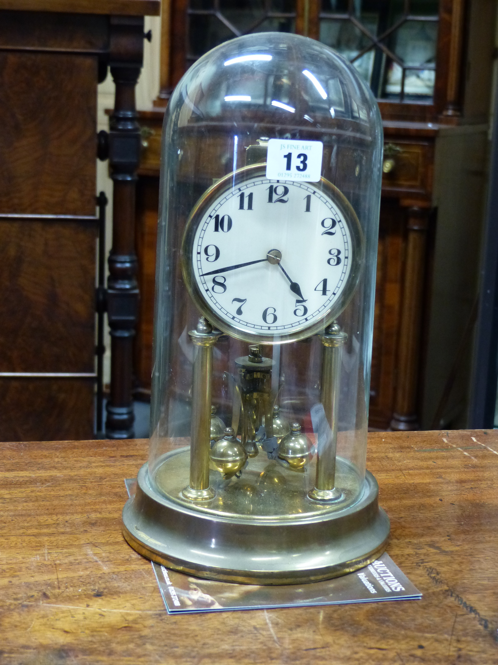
<question>Could you tell me how long the brass plinth rim at (256,540) is in the real world?
A. 6.2 inches B. 2.9 inches</question>
<answer>A. 6.2 inches</answer>
<question>The brass column at (200,412) length?
A. 6.7 inches B. 4.5 inches</question>
<answer>B. 4.5 inches</answer>
<question>Judging by the image, how wide do you think the brass bezel at (276,336) is?
A. 4.5 inches B. 2.7 inches</question>
<answer>A. 4.5 inches</answer>
<question>For a two-finger grasp, how wide is the white clock dial at (272,256)?
A. 6.6 inches B. 4.3 inches C. 9.9 inches D. 15.0 inches</question>
<answer>B. 4.3 inches</answer>
<question>Calculate the distance from the white clock dial at (272,256) to the brass column at (200,412).
A. 2.2 inches B. 15.8 inches C. 4.2 inches D. 8.2 inches</question>
<answer>C. 4.2 inches</answer>
